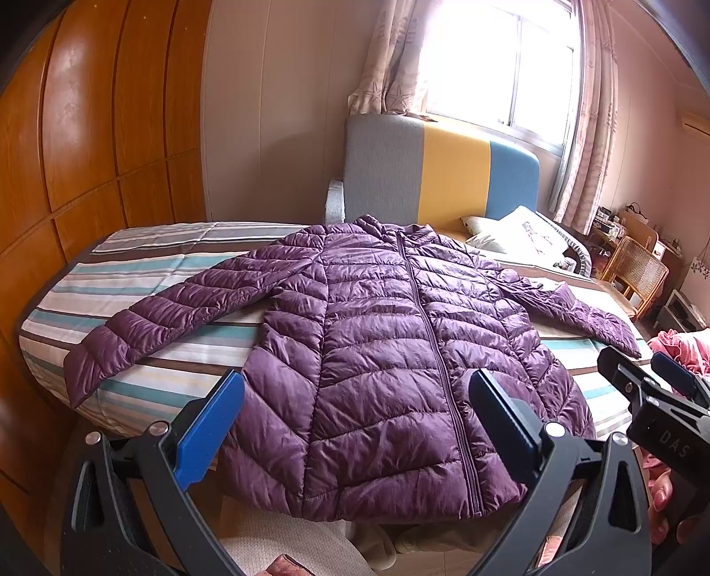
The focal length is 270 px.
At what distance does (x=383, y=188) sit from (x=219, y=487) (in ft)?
4.234

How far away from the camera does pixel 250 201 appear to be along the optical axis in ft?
5.316

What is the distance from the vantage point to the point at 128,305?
1.263 feet

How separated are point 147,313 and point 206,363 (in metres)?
0.157

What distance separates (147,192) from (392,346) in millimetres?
1381

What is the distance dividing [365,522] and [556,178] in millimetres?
2167

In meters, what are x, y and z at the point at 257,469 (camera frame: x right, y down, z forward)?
(-0.090, 0.161, 0.203)

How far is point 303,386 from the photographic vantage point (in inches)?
10.65

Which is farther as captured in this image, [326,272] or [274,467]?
[326,272]

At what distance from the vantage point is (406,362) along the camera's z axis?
29.6 centimetres

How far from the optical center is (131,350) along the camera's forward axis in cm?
27.7

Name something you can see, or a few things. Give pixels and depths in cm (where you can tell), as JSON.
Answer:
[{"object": "wardrobe", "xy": [89, 146]}, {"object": "striped bed", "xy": [147, 284], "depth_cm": 44.1}, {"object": "puffy purple jacket", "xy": [377, 337], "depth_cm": 33.1}]

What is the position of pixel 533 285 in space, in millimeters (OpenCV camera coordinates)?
(408, -22, 526)

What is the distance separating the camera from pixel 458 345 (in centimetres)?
32.4

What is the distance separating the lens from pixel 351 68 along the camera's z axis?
44.23 inches

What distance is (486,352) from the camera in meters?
0.314

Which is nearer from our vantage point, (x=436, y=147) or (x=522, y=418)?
(x=522, y=418)
